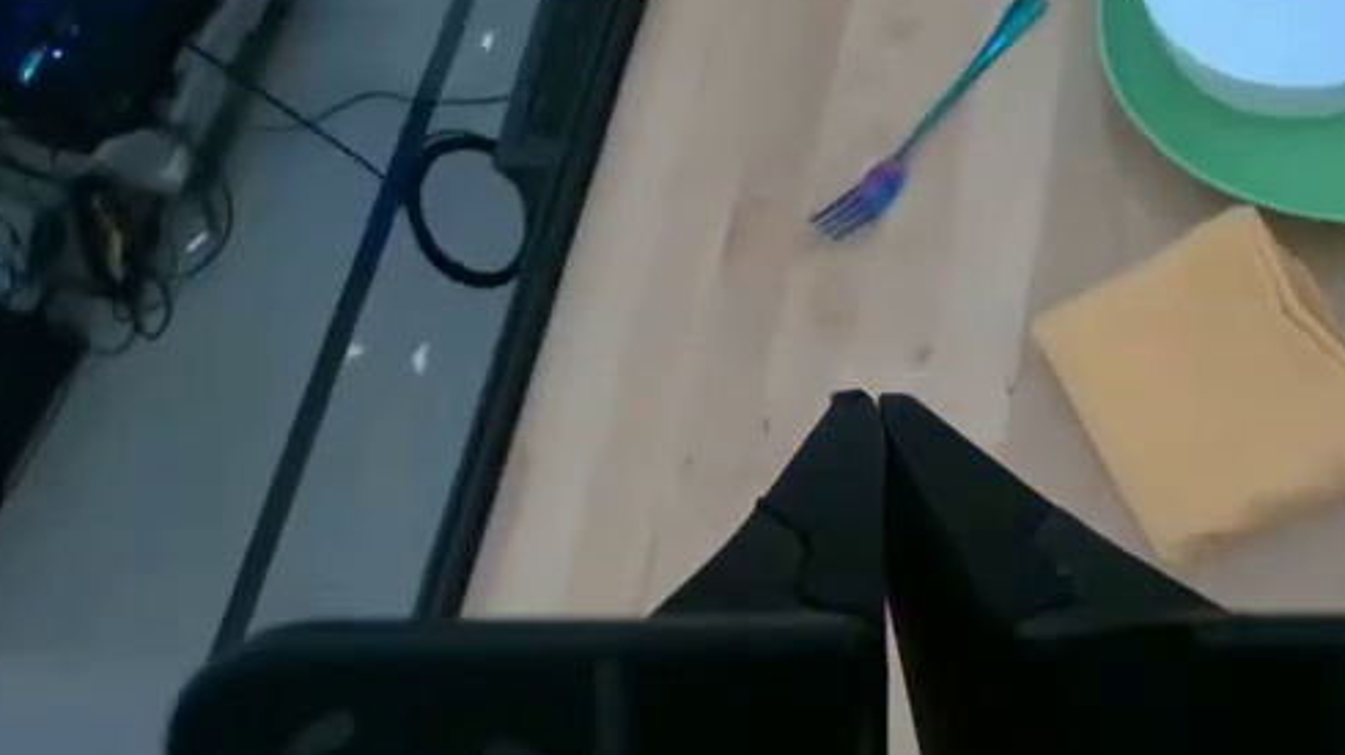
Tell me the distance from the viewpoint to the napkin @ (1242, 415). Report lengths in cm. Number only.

37.9

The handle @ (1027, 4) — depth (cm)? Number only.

54.1

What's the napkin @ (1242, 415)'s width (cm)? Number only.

11.2

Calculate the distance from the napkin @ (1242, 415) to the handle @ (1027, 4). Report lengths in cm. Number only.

28.4

